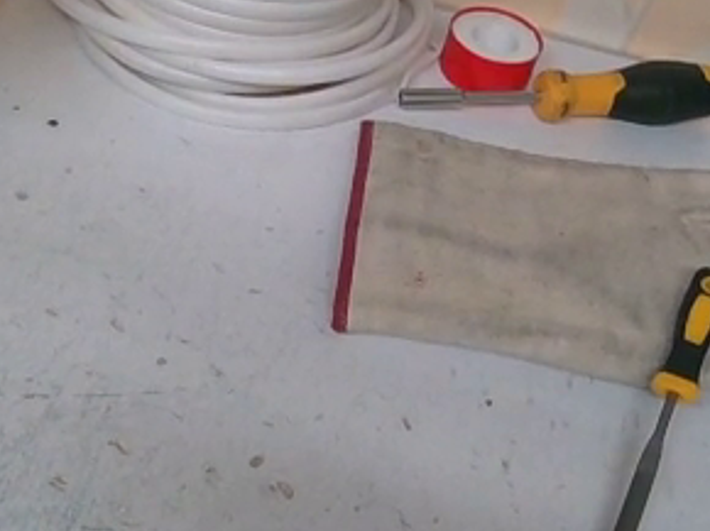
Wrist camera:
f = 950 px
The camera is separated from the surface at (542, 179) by 45.0cm.
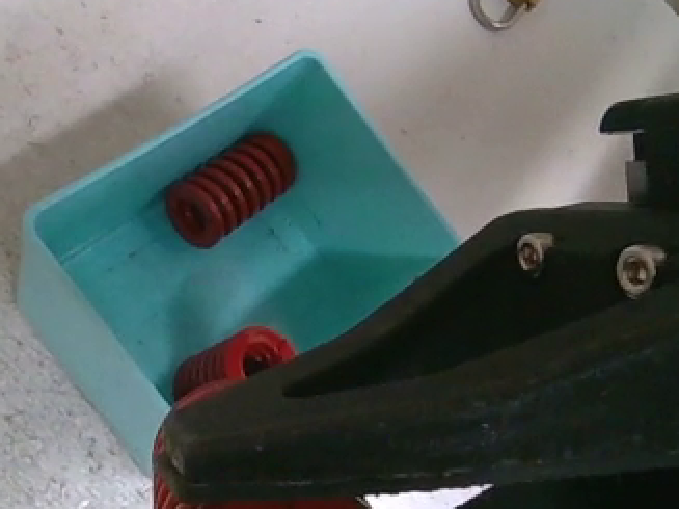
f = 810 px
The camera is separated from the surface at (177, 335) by 32.7cm.
